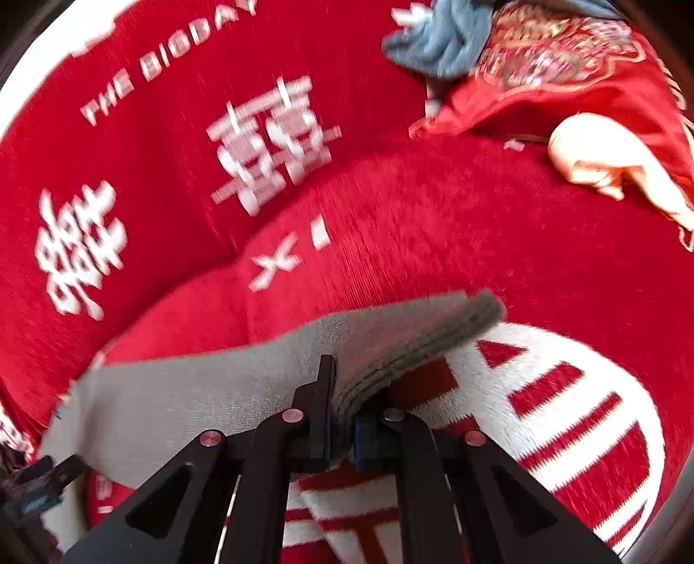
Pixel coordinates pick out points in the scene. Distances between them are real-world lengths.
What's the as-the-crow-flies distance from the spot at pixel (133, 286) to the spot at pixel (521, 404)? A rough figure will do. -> Roughly 17 inches.
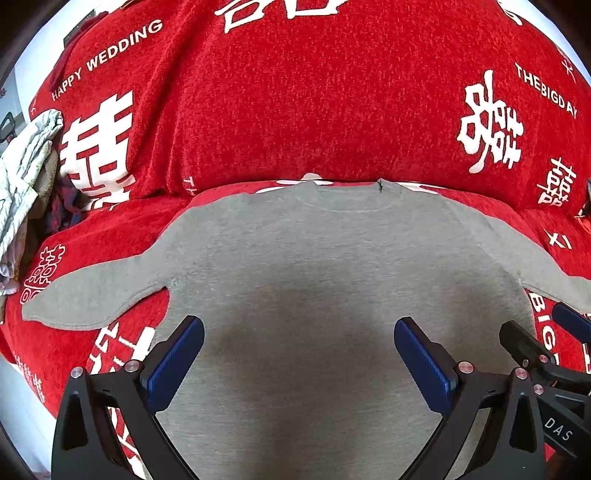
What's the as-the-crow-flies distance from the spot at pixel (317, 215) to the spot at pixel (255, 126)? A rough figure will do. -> Roughly 7 inches.
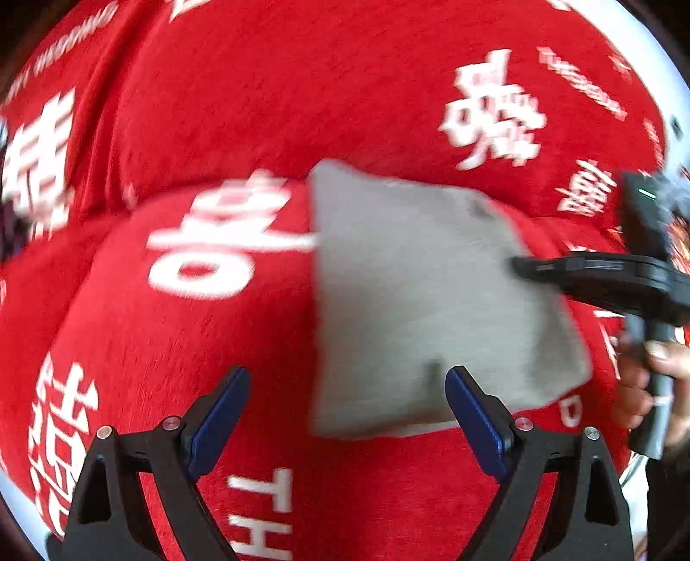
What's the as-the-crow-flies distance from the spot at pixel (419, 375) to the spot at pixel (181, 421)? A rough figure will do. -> Roughly 5 inches.
